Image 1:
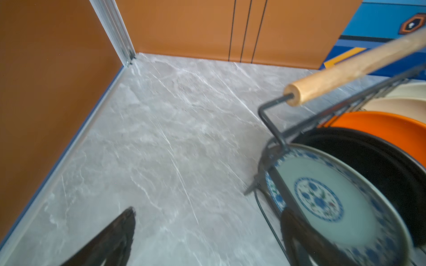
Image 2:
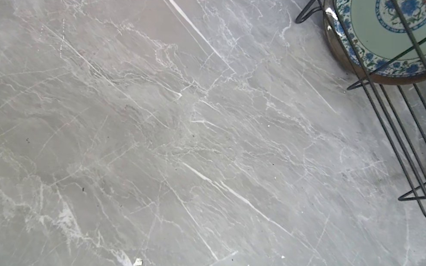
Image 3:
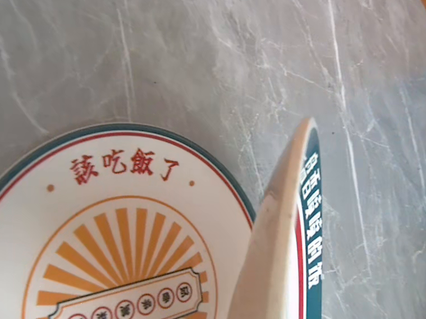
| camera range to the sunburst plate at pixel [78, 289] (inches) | 7 |
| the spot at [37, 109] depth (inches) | 8 |
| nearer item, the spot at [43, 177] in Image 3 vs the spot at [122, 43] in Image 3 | spot at [43, 177] in Image 3 |
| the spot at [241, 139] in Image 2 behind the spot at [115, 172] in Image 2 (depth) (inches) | 2 |
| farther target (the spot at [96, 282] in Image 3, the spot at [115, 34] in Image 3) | spot at [115, 34] in Image 3 |
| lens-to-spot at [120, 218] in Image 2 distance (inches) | 10 |
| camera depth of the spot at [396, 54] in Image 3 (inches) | 17 |
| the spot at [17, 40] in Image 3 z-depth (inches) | 8 |
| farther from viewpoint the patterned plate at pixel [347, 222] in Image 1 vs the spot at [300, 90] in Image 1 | patterned plate at pixel [347, 222] in Image 1 |
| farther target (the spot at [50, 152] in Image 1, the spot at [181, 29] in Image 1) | spot at [181, 29] in Image 1 |
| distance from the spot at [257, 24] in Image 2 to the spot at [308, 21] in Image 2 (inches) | 3 |
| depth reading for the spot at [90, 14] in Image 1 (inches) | 14 |
